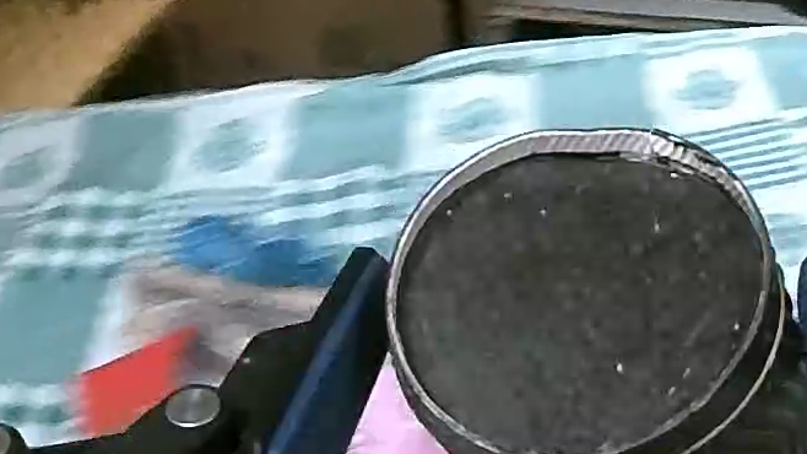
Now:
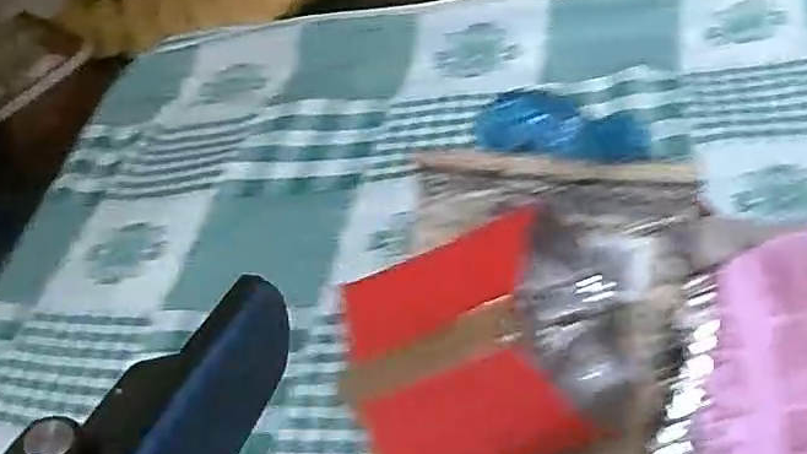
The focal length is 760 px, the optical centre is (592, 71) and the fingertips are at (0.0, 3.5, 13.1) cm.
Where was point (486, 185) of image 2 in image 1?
[169, 301]
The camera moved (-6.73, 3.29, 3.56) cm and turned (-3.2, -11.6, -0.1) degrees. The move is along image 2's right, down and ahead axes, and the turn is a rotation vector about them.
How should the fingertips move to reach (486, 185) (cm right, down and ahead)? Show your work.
Match in image 1: (169, 301)
Lens distortion: too large to triangulate
Depth ~ 23.0 cm
Right of the camera = (x - centre x) * depth / focal length = (486 - 592) * 23.0 / 760 = -3.2 cm
Down from the camera = (y - centre y) * depth / focal length = (185 - 71) * 23.0 / 760 = 3.5 cm
Offset = (right, down, depth) - fingertips = (-3.2, 3.5, 23.0) - (0.0, 3.5, 13.1) = (-3.2, 0.0, 9.9) cm
If I closed now, would that point be between the fingertips? no
